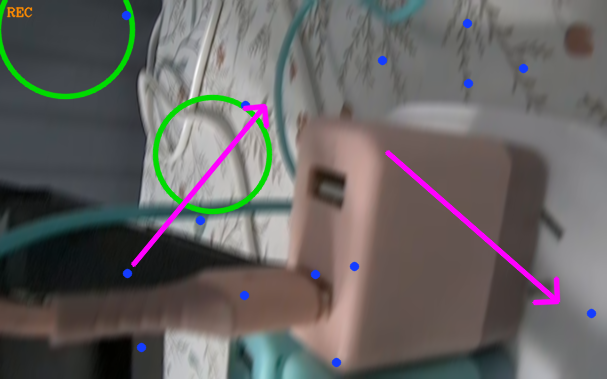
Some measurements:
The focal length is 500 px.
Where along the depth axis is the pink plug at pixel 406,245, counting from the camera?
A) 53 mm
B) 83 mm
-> B
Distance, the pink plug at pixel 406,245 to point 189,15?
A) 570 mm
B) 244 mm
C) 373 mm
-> C
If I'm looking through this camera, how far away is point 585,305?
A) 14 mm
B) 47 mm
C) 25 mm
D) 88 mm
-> D
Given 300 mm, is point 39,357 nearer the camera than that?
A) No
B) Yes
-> B
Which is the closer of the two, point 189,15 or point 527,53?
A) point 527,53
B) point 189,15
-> A
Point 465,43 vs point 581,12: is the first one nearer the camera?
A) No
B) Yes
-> A
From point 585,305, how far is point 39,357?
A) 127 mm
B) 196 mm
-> A
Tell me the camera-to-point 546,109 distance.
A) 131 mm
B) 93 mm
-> A
